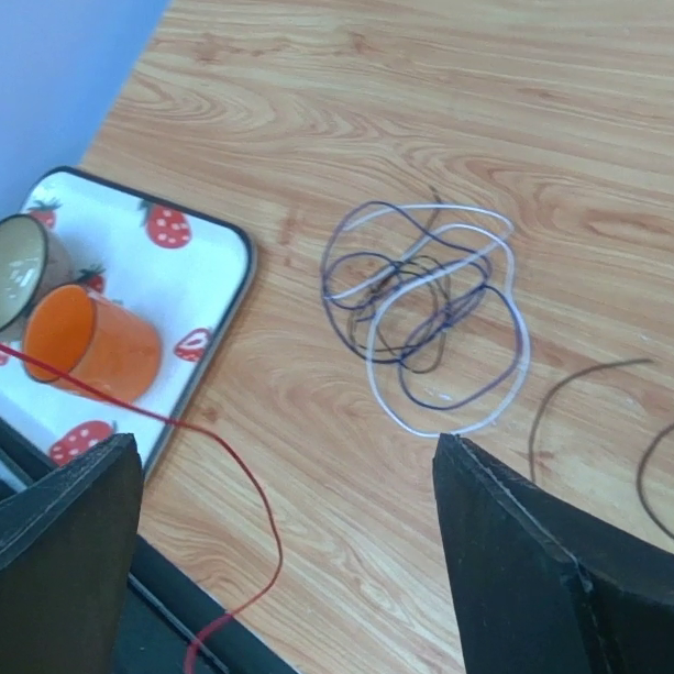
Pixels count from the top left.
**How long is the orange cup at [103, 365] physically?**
118 millimeters

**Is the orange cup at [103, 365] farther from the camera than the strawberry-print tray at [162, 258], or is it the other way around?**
The strawberry-print tray

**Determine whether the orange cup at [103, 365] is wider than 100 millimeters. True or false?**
False

